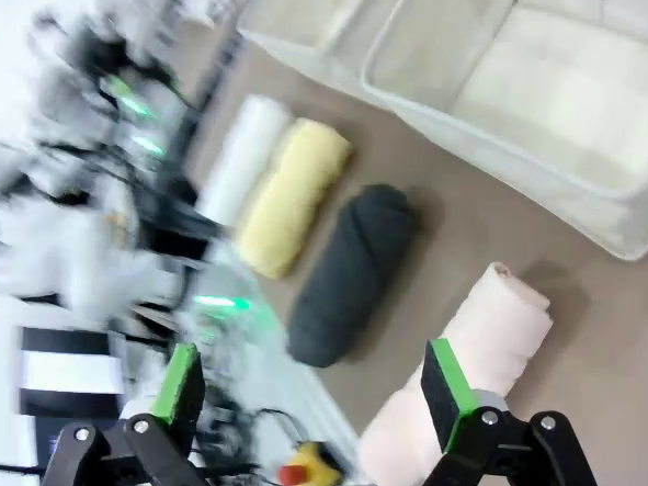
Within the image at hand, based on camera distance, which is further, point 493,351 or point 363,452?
point 363,452

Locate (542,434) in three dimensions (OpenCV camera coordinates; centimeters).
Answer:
(5.5, 4.8, 8.2)

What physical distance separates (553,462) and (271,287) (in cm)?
53.8

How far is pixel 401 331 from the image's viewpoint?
1.336 ft

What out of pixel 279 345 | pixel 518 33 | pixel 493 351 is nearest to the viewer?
pixel 493 351

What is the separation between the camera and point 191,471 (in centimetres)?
7.3

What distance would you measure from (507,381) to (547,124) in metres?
0.238

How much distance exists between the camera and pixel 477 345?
10.66 inches

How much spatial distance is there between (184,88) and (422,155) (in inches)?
68.93

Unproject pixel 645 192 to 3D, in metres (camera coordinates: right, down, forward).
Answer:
(0.170, -0.027, 0.160)

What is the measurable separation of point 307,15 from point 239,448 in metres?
0.875

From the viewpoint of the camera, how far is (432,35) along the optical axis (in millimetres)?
363

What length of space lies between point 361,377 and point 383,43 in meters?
0.354

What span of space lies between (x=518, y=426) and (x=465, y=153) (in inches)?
11.23

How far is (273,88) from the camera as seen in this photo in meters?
0.735

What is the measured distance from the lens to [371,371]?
0.424 metres

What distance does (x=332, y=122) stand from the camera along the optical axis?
1.879ft

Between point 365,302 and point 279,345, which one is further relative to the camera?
point 279,345

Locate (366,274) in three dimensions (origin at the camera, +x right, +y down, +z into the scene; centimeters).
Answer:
(4.2, 3.1, 38.7)

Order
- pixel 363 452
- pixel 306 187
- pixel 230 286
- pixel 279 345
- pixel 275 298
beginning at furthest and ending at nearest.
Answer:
pixel 230 286 → pixel 279 345 → pixel 275 298 → pixel 306 187 → pixel 363 452

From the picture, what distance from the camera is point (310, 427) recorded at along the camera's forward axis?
0.667 m

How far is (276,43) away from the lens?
485mm

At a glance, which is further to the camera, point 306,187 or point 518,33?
point 306,187
